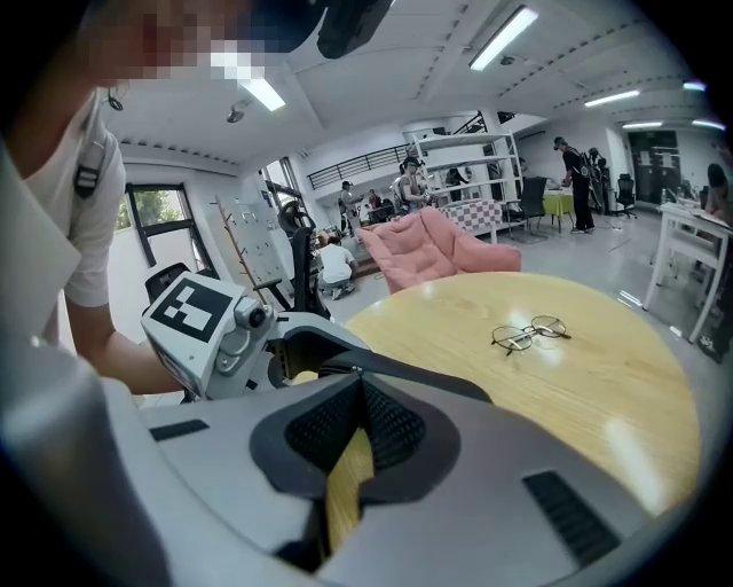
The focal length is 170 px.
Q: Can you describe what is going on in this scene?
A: A gripper is held over a round wooden table in a bright, white-walled workspace, with a person in a white shirt close by on the left. Beyond the table are a soft pink seat, shelving, and office chairs. Several other people are standing or crouching around the room.
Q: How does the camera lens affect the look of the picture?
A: The wide fisheye view bends straight lines and leaves the corners dark.
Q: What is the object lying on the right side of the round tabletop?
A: It is a pair of glasses with thin, dark frames.
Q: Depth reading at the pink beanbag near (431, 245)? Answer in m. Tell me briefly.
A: Close to 1.12 meters.
